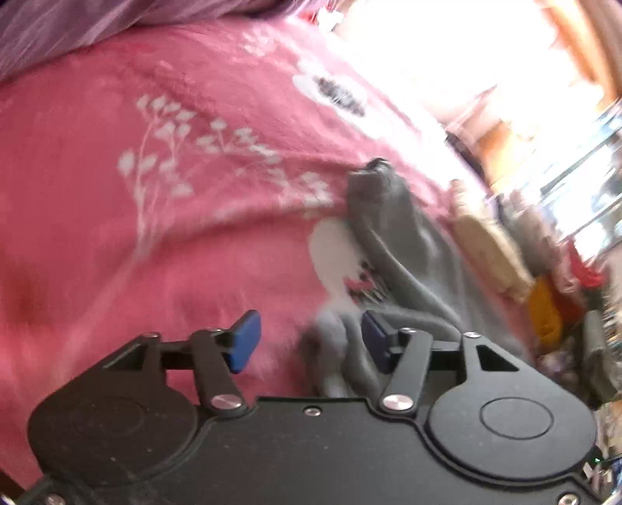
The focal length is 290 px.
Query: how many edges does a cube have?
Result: A cube has 12 edges.
Query: What is the depth value of the spot at pixel <278, 271>, in inches?
Result: approx. 8.0 in
Query: Which one is closer to the lens, the spot at pixel <121, 46> or the pink flowered blanket @ <117, 194>, in this image?
Result: the pink flowered blanket @ <117, 194>
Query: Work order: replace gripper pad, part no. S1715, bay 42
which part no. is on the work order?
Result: S1715
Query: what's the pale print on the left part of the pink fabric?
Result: leafy sprigs
Query: whats closer to the camera the spot at pixel <476, 124> or the spot at pixel <527, 258>
Result: the spot at pixel <527, 258>
Query: Find the real distance, not the image one, between the spot at pixel <416, 87> and the pink flowered blanket @ <117, 194>. [inches]
Result: approx. 132.2 in
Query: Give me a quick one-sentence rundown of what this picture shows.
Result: A black two-fingered gripper is held over a pinkish-red printed bed cover with a crumpled grey cloth on it, and there's blurry clutter off to the right.
